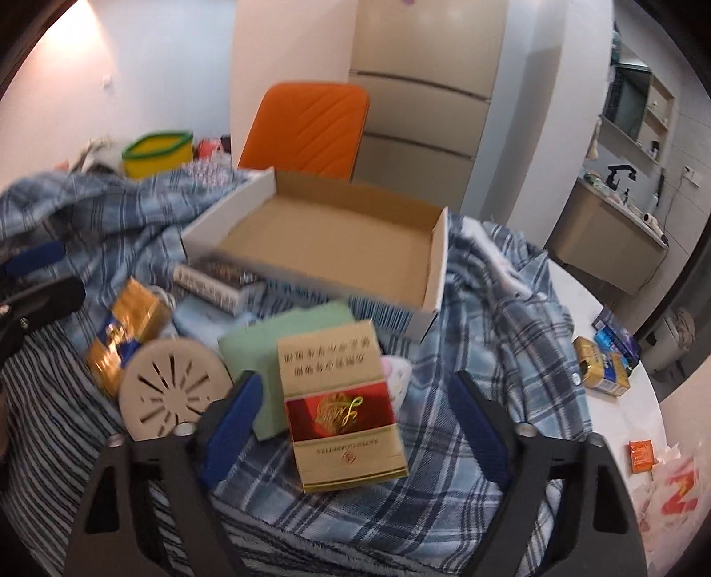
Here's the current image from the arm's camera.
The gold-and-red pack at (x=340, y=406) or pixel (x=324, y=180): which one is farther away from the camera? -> pixel (x=324, y=180)
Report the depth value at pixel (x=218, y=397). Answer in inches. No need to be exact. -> 6
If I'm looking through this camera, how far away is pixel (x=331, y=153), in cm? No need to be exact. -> 54
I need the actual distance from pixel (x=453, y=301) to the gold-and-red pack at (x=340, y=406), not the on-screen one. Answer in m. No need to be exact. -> 0.16
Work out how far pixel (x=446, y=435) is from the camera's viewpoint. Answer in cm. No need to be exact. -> 15
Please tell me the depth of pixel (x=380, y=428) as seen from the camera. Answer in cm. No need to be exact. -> 13
